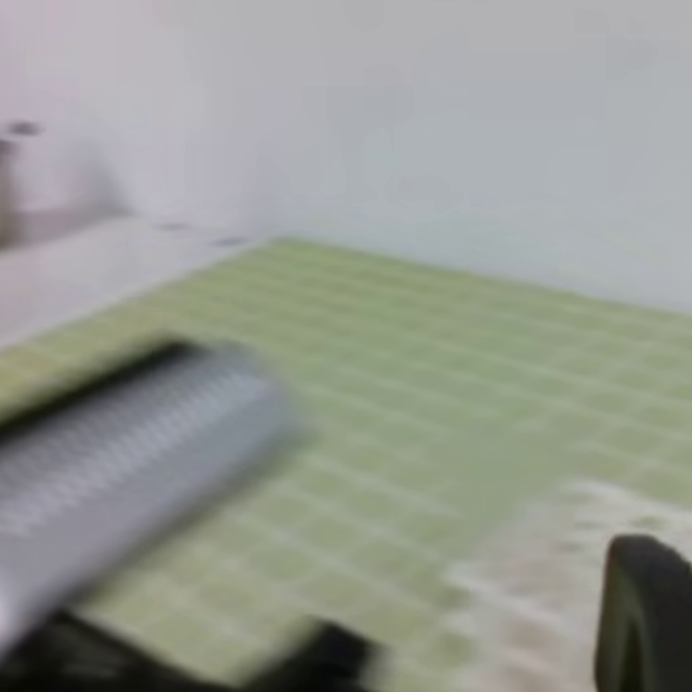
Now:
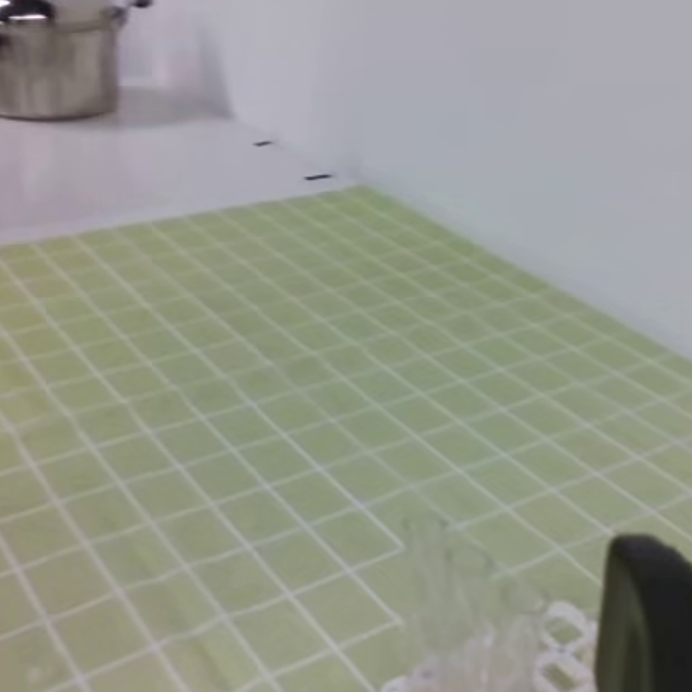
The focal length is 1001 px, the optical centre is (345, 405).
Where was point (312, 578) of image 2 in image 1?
[354, 545]
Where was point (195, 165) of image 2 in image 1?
[112, 261]
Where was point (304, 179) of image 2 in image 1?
[217, 247]
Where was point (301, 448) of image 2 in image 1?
[303, 451]
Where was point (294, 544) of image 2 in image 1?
[328, 524]
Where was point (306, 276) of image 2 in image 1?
[252, 321]
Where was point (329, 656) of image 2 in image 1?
[392, 597]
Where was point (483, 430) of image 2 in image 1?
[455, 398]
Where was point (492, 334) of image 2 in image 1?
[434, 324]
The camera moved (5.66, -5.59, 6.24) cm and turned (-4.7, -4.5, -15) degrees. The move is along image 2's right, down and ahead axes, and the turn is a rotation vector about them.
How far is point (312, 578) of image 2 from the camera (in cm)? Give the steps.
Match in image 1: (354, 545)
Lens distortion: small
With the camera's turn undone = (354, 545) rotated by (4.7, 4.5, 15) degrees = (406, 471)
Parallax in y = 471 - 578 = -107 px
Pixels from centre = 471 - 405 = 66 px
Depth = (focal length * move down - pixels from centre * move ahead) / parallax = (1001 * (-5.59) - 66 * 6.24) / (-107) = (-5595.59 - 411.84) / (-107) = -6007.43 / (-107) = 56.1 cm
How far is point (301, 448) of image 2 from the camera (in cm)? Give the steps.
Match in image 1: (303, 451)
Lens distortion: small
With the camera's turn undone = (303, 451) rotated by (4.7, 4.5, 15) degrees = (381, 368)
Parallax in x = 381 - 301 = 80 px
Pixels from centre = 381 - 345 = 36 px
Depth = (focal length * move right - pixels from centre * move ahead) / parallax = (1001 * 5.66 - 36 * 6.24) / 80 = (5665.66 - 224.64) / 80 = 5441.02 / 80 = 68.0 cm
